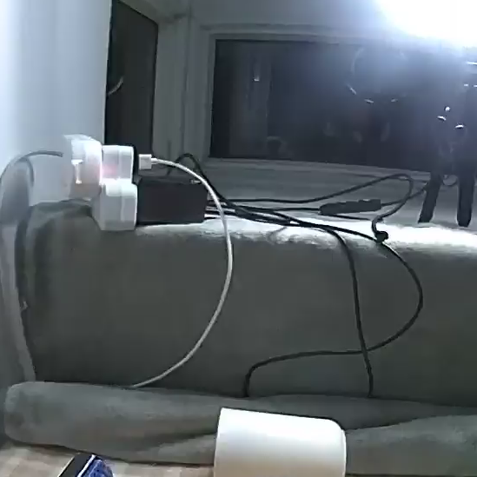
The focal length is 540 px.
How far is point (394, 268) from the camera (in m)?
0.437
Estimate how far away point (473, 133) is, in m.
0.480
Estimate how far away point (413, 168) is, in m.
1.183
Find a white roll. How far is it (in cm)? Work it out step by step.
Location: (255, 445)
Edge pixels: (215, 453), (345, 464)
Size in pixels = √((345 − 215)² + (464 − 453)²) = 130 px
Real size ≈ 9.3 cm
Depth = focal length × real size / size in pixels = 540 × 9.3 / 130 = 38.6 cm
